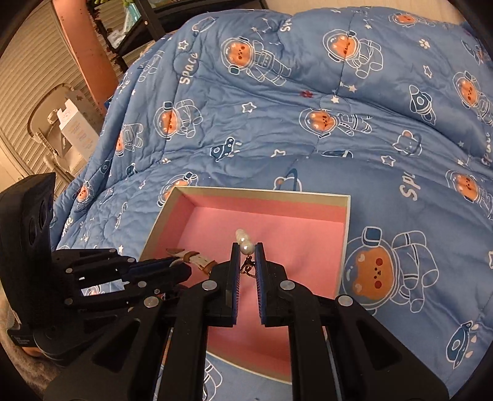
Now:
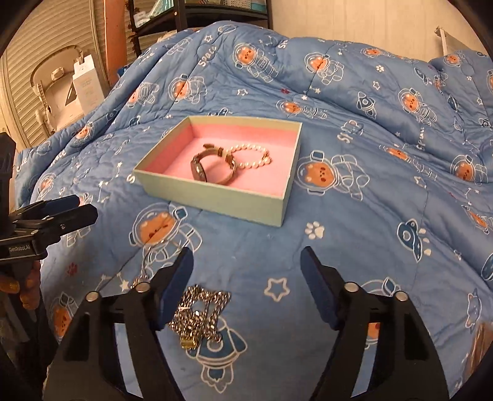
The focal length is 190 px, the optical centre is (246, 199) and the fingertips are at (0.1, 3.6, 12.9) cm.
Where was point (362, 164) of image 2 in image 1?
[432, 244]
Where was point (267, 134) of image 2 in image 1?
[302, 209]
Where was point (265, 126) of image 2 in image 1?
[297, 200]
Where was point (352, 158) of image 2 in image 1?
[421, 235]
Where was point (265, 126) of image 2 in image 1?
[298, 200]
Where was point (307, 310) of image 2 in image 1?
out of view
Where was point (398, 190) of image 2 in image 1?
[466, 281]
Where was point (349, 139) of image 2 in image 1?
[417, 191]
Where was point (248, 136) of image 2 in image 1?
[273, 209]
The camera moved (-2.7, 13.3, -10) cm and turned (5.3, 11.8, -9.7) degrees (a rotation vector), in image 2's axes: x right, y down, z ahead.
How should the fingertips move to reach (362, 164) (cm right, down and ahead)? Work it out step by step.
Match in image 1: (432, 244)
Lens distortion: too large to triangulate
Depth ~ 23.5 cm
Right of the camera ~ 17.0 cm
Down from the camera ~ -5.0 cm
Offset = (right, down, depth) - fingertips = (17.0, -5.0, 23.5) - (0.1, 3.6, 12.9) = (16.9, -8.6, 10.6) cm
If I closed now, would that point be between the fingertips? no
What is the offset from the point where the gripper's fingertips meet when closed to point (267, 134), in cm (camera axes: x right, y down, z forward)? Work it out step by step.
Match in image 1: (302, 209)
Lens distortion: small
With the camera's turn undone = (302, 209) rotated by (-5.3, -11.8, 9.7) degrees = (258, 232)
Shift in y = 232 - 134 = 98 px
Pixels from centre = 232 - 199 = 33 px
Depth = (focal length * move down - pixels from centre * move ahead) / shift = (190 * 13.3 - 33 * (-10)) / 98 = (2527 - (-330)) / 98 = 2857 / 98 = 29.2 cm
Right of the camera ~ 3.5 cm
Down from the camera ~ -10.4 cm
Offset = (right, down, depth) - fingertips = (3.5, -10.4, 29.2) - (0.1, 3.6, 12.9) = (3.4, -14.0, 16.3) cm
If I closed now, would that point be between the fingertips? no
